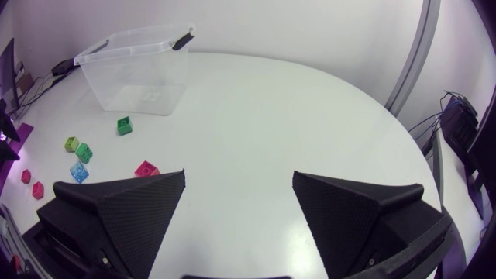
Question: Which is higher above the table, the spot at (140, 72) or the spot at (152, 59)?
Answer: It's the spot at (152, 59).

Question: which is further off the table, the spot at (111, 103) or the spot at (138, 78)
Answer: It's the spot at (138, 78).

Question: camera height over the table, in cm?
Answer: It's 25.9 cm up.

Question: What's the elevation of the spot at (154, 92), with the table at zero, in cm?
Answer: It's 6.3 cm up.

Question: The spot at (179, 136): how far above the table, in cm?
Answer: It's 0.0 cm up.

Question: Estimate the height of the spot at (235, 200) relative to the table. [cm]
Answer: Its height is 0.0 cm.

